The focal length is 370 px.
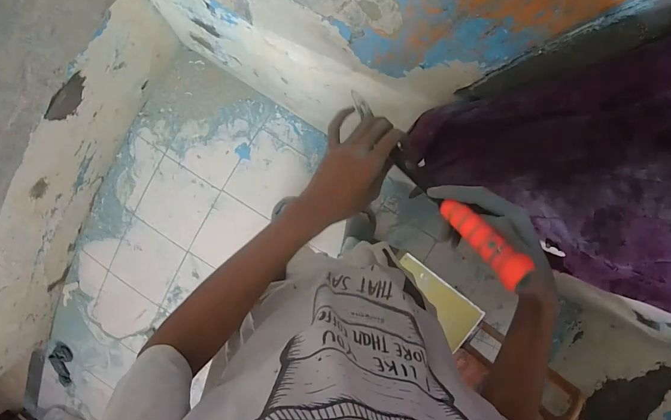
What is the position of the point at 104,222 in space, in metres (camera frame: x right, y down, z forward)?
(-1.015, 0.060, 1.384)

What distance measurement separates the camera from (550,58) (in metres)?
0.31

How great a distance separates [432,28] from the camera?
40.2cm

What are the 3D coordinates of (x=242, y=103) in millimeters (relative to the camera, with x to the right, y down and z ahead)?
(-387, -433, 1442)

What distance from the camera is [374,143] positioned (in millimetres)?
434

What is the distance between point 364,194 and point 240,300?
0.19 metres

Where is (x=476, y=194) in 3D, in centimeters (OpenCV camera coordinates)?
(13.2, -1.4, 32.9)

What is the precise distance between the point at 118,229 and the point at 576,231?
163.4 centimetres

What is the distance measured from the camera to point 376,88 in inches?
27.67

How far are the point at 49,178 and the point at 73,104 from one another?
0.28 metres

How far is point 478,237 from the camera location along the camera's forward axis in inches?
12.25

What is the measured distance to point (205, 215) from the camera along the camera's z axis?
146.2 centimetres

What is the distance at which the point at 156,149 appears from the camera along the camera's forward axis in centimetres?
141.6

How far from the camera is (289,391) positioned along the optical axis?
26.2 cm

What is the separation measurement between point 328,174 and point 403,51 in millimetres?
233

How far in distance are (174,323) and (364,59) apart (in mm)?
502

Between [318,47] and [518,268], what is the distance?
0.57 m

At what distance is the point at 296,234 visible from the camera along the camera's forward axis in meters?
0.43
